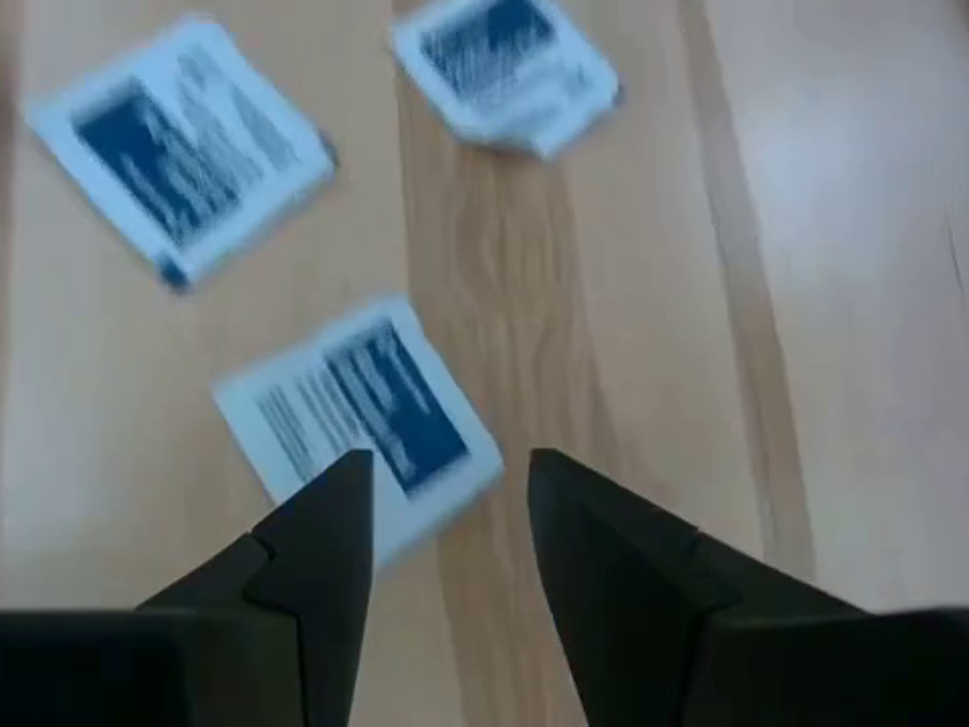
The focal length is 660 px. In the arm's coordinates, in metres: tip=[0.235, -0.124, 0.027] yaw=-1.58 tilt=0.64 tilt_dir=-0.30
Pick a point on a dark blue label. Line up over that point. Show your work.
Dark blue label: at (388, 396)
Where the gripper would land: (405, 499)
Error right in the image ≈ -0.004 m
Error up in the image ≈ 0.023 m
Image right, in the arm's axes = (cos(yaw), sin(yaw)) = (cos(-1.58), sin(-1.58)) = (-0.009, -1.000)
Image up, in the arm's axes = (-sin(yaw), cos(yaw)) = (1.000, -0.009)
Move = error right * image right + error up * image up = -0.004 * (-0.009, -1.000) + 0.023 * (1.000, -0.009) = (0.023, 0.004) m
New position = tip + move = (0.235, -0.124) + (0.023, 0.004) = (0.258, -0.120) m
Distance to move = sqrt(0.023^2 + 0.004^2) = 0.023 m
Already lined up (within 0.02 m)? 0.023 >= 0.02, so no
